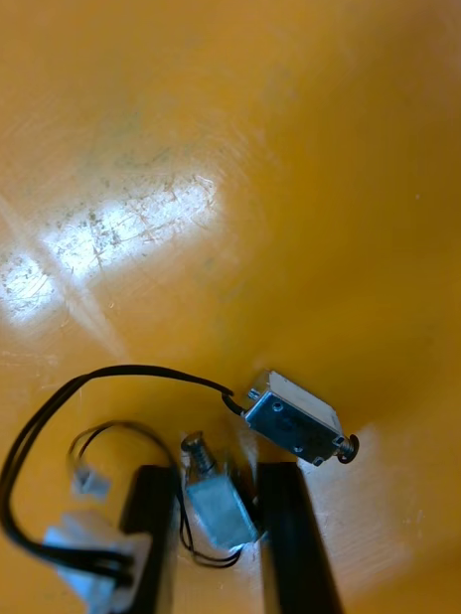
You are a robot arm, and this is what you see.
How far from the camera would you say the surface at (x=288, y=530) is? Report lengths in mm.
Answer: approximately 81 millimeters
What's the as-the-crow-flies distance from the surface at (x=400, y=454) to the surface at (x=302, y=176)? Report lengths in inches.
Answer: approximately 2.9 inches
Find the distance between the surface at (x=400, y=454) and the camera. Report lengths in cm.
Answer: approximately 9.9 centimeters
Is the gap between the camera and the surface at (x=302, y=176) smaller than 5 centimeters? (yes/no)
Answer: no
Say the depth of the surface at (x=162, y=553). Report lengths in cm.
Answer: approximately 7.7 centimeters
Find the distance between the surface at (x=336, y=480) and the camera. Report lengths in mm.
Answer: approximately 102 millimeters
